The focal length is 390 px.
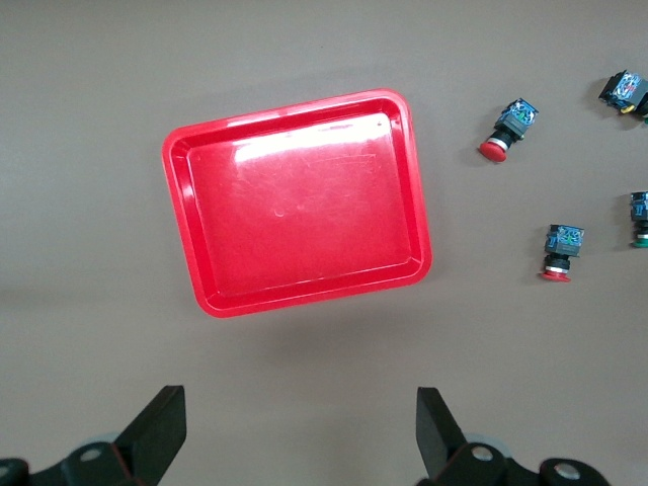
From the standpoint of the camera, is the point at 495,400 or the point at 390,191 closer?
the point at 390,191

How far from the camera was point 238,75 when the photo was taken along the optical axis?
20.70 inches

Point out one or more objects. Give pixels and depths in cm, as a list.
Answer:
- red tray (299, 203): 54.8 cm

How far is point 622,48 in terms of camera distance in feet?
1.713

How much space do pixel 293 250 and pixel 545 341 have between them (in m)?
0.398

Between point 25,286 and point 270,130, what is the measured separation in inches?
16.70

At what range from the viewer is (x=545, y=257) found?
563 millimetres

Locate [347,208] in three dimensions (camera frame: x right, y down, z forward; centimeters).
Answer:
(2.9, -5.5, 54.9)

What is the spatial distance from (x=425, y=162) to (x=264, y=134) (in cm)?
22.5

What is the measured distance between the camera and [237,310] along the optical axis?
0.548 meters

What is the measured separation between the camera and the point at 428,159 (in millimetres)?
543

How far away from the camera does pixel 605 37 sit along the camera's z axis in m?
0.520

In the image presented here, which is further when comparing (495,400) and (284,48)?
(495,400)

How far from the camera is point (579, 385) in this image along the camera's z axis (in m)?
0.591

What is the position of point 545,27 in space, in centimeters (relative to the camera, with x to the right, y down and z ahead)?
(29.1, -29.3, 51.8)

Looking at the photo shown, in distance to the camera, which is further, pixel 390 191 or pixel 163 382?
pixel 163 382

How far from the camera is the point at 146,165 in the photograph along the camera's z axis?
21.38 inches

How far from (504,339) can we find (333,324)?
25.6cm
